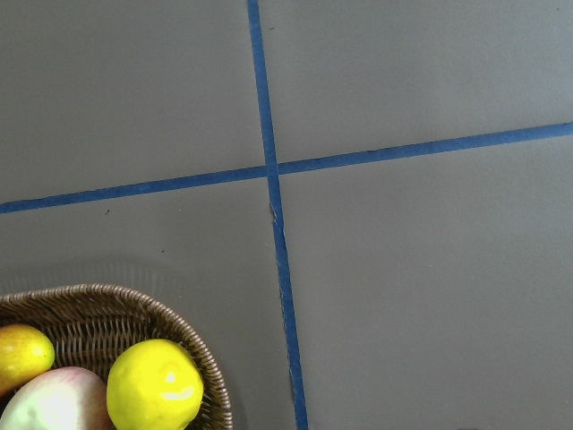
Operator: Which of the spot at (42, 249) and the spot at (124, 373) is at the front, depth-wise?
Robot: spot at (124, 373)
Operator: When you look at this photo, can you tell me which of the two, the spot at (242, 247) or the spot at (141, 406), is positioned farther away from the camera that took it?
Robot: spot at (242, 247)
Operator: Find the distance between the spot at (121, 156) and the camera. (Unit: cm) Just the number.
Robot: 38.6
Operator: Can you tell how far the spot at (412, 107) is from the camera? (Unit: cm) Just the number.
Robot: 35.4
